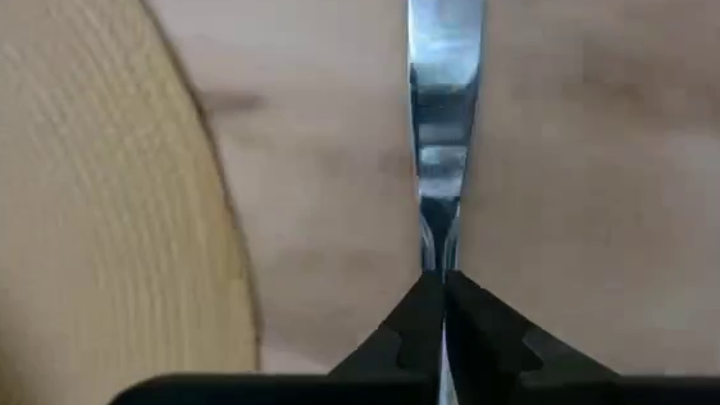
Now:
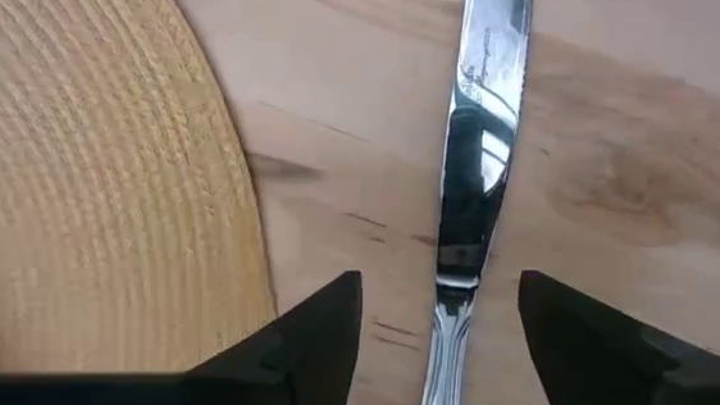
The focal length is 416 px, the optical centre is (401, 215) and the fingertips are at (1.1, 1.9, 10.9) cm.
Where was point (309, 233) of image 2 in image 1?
[271, 170]
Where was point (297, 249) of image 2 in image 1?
[261, 186]
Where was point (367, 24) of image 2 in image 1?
out of view
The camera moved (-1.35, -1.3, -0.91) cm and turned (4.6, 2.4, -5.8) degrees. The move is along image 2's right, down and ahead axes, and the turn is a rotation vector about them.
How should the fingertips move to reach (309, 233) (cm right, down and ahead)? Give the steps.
Match in image 1: (271, 170)
Lens distortion: small
Without the rotation = (271, 170) rotated by (-4.6, -2.4, 5.8) degrees = (256, 189)
Shift in x = 256 - 309 = -53 px
Pixels from centre = 256 - 401 = -145 px
Depth = (focal length * move right - pixels from centre * move ahead) / shift = (416 * (-1.35) - (-145) * (-0.91)) / (-53) = (-561.6 - 131.95) / (-53) = -693.55 / (-53) = 13.1 cm
Right of the camera = (x - centre x) * depth / focal length = (309 - 401) * 13.1 / 416 = -2.9 cm
Down from the camera = (y - centre y) * depth / focal length = (233 - 215) * 13.1 / 416 = 0.6 cm
Offset = (right, down, depth) - fingertips = (-2.9, 0.6, 13.1) - (1.1, 1.9, 10.9) = (-4.0, -1.3, 2.2) cm
Would the fingertips close on that exact spot? no
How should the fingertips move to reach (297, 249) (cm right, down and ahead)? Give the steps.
Match in image 1: (261, 186)
Lens distortion: small
Without the rotation = (261, 186) rotated by (-4.6, -2.4, 5.8) degrees = (244, 204)
Shift in x = 244 - 297 = -53 px
Pixels from centre = 244 - 401 = -157 px
Depth = (focal length * move right - pixels from centre * move ahead) / shift = (416 * (-1.35) - (-157) * (-0.91)) / (-53) = (-561.6 - 142.87) / (-53) = -704.47 / (-53) = 13.3 cm
Right of the camera = (x - centre x) * depth / focal length = (297 - 401) * 13.3 / 416 = -3.3 cm
Down from the camera = (y - centre y) * depth / focal length = (249 - 215) * 13.3 / 416 = 1.1 cm
Offset = (right, down, depth) - fingertips = (-3.3, 1.1, 13.3) - (1.1, 1.9, 10.9) = (-4.4, -0.8, 2.4) cm
Would the fingertips close on that exact spot? no
